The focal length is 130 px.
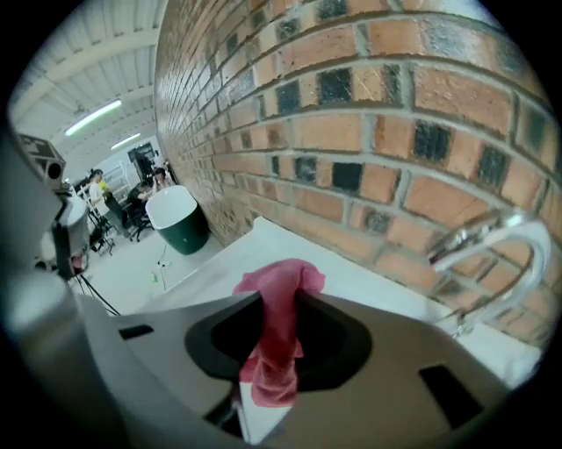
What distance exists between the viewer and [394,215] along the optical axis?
0.150m

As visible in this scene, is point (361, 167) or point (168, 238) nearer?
point (361, 167)

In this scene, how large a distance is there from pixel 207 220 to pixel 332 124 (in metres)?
1.667

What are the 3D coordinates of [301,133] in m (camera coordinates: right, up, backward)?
(0.033, 0.141, -0.187)

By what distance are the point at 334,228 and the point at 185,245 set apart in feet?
5.624

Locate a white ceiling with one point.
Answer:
(88, 53)

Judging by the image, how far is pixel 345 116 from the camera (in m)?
0.130

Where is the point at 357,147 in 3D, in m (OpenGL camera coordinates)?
(0.099, 0.095, -0.143)

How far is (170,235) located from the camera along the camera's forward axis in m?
1.223

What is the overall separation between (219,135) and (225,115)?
0.273ft

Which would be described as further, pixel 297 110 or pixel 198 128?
pixel 198 128

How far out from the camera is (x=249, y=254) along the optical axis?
0.365 m

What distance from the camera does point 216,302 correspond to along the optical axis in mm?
75

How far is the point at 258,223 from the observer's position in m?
0.418

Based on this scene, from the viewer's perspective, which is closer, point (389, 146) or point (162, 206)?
point (389, 146)

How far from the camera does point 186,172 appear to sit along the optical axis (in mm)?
1124

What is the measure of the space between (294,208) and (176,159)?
1.777 m

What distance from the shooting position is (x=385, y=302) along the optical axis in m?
0.187
